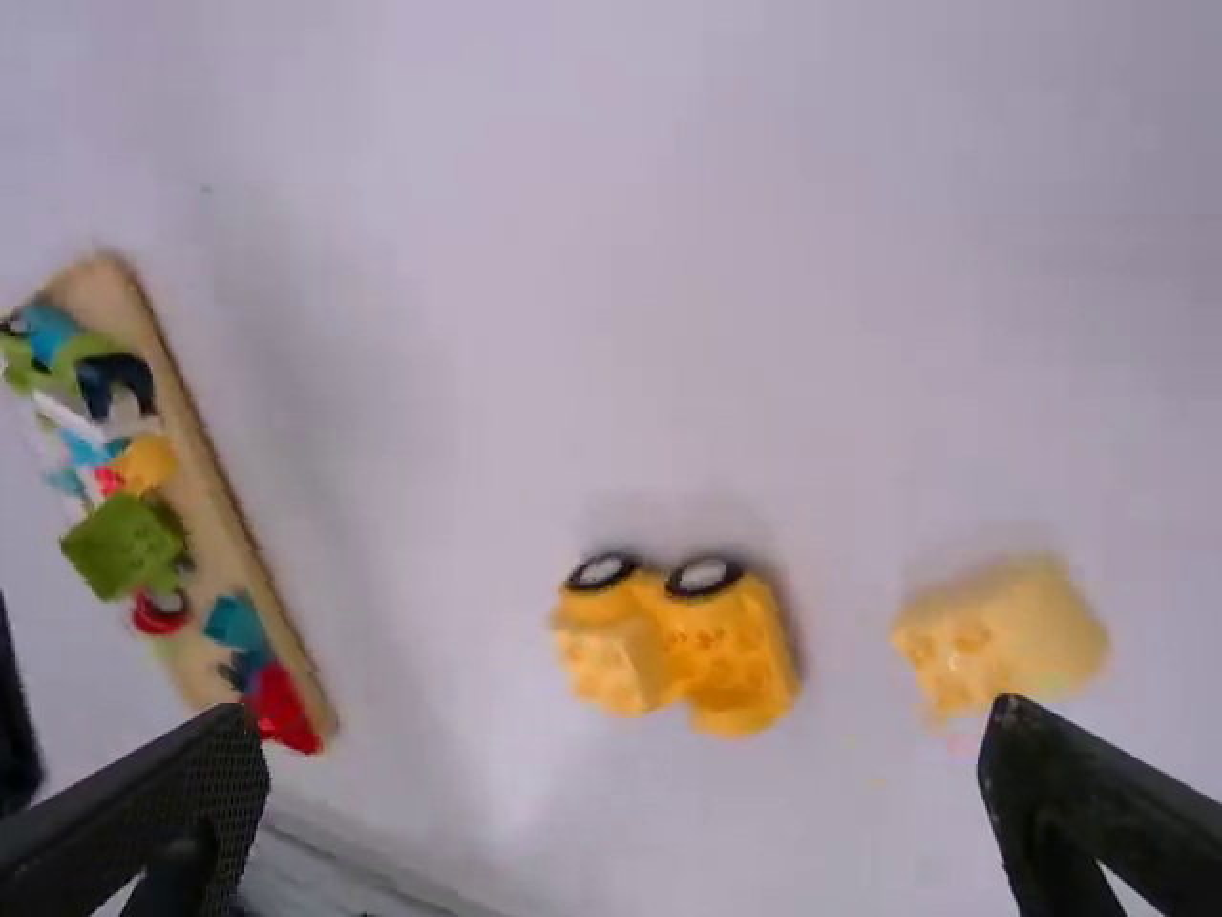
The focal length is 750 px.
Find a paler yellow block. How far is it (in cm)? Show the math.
Position in the image: (1012, 629)
Edges: (917, 674), (1088, 607)
Span in pixels = √((1088 - 917)² + (674 - 607)²) = 184 px
Real span ≈ 4.9 cm
Distance from the camera = focal length × real span / span in pixels = 750 × 4.9 / 184 = 20.0 cm
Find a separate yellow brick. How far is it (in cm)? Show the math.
Position in the image: (146, 463)
Edges: (132, 444), (160, 483)
Span in pixels = √((160 - 132)² + (483 - 444)²) = 48 px
Real span ≈ 3.2 cm
Distance from the camera = focal length × real span / span in pixels = 750 × 3.2 / 48 = 50.0 cm
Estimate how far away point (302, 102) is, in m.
0.307
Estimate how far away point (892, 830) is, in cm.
27.9
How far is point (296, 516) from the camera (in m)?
0.453
